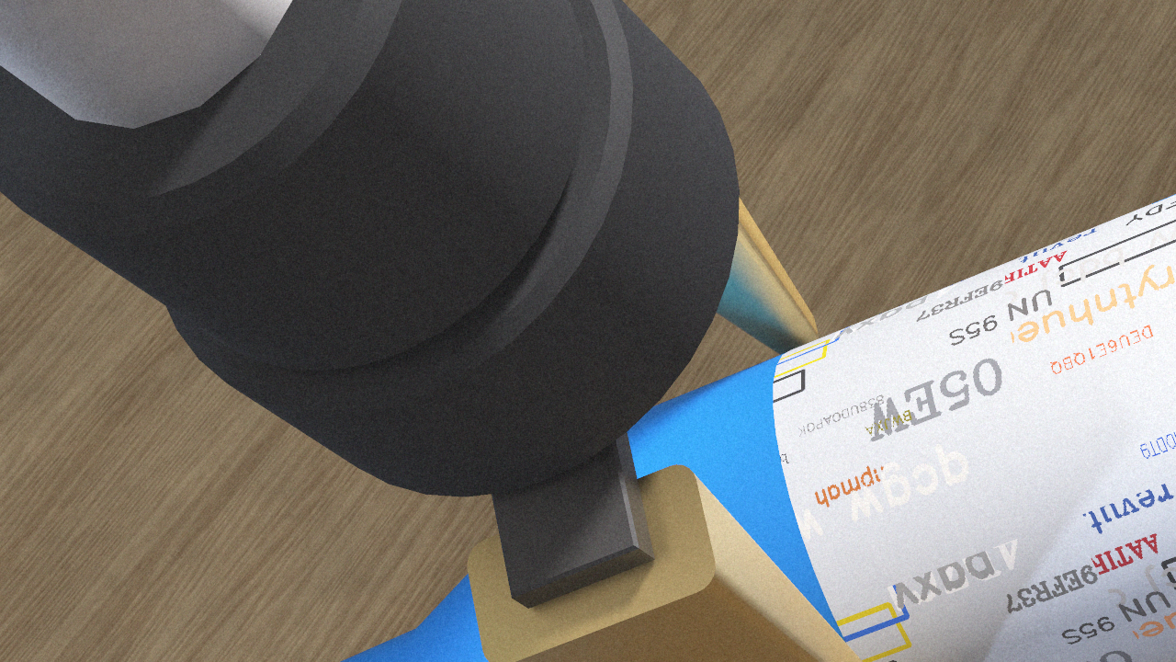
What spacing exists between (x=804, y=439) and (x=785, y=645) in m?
0.08

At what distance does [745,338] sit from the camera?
217.0 cm

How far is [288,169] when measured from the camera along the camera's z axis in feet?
1.17

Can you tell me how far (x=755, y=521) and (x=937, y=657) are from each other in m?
0.04

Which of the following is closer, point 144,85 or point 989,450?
point 144,85

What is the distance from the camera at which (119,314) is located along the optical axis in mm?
2211

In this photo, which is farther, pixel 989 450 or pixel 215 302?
pixel 989 450

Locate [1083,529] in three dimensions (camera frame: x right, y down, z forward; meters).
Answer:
(0.081, 0.032, 0.510)

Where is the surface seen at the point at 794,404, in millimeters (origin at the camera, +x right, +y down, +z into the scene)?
(36, 13, 536)

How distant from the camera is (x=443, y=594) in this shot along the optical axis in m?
2.02

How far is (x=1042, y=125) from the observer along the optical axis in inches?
90.88

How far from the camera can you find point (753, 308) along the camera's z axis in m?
0.55

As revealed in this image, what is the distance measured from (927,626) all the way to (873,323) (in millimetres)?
57

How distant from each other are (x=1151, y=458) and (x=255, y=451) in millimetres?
1643

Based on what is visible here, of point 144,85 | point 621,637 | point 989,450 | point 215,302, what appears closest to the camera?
point 144,85

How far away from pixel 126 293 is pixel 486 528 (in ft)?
1.14

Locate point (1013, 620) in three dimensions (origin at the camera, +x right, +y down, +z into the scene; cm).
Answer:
(7.1, 4.8, 51.8)

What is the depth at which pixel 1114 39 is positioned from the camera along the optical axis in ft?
7.78

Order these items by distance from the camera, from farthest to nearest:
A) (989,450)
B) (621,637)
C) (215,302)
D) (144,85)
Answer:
1. (989,450)
2. (621,637)
3. (215,302)
4. (144,85)

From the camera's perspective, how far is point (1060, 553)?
51.2 cm

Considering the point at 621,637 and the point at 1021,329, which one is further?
the point at 1021,329

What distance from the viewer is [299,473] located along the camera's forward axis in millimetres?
2100
